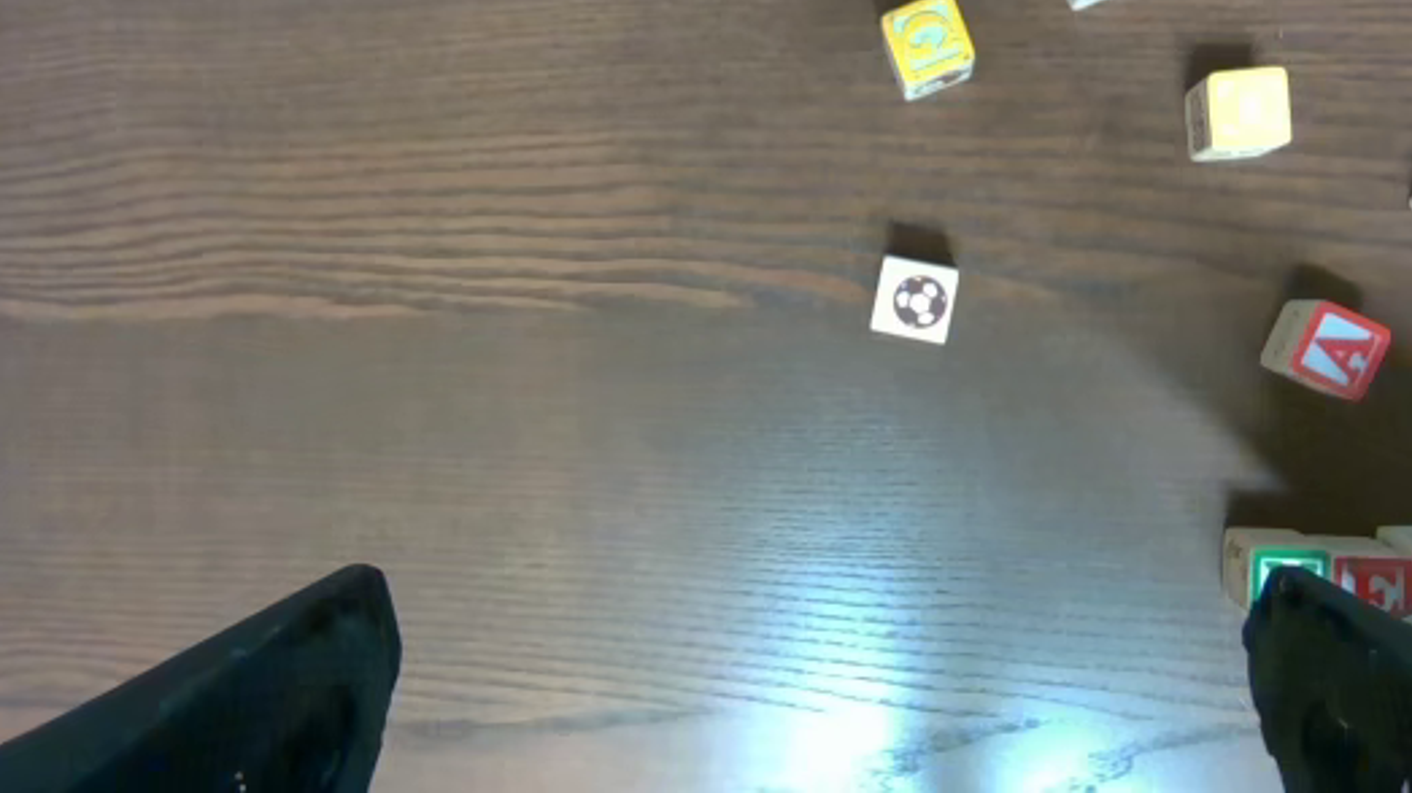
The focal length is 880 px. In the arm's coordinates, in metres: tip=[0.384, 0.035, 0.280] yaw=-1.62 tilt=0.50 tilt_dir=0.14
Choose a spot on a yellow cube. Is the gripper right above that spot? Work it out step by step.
Yellow cube: at (930, 47)
Going straight down, the gripper lands at: (880, 407)
Error right in the image ≈ 0.020 m
Error up in the image ≈ 0.146 m
Image right, in the arm's axes = (cos(yaw), sin(yaw)) = (cos(-1.62), sin(-1.62)) = (-0.049, -0.999)
Image up, in the arm's axes = (-sin(yaw), cos(yaw)) = (0.999, -0.049)
Move = error right × image right + error up × image up = 0.020 × (-0.049, -0.999) + 0.146 × (0.999, -0.049) = (0.145, -0.027) m
Target = tip + move = (0.384, 0.035) + (0.145, -0.027) = (0.529, 0.008) m
Distance to move = √(0.145² + (-0.027)²) = 0.147 m
Lined up (within 0.02 m)? 0.147 ≥ 0.02, so no
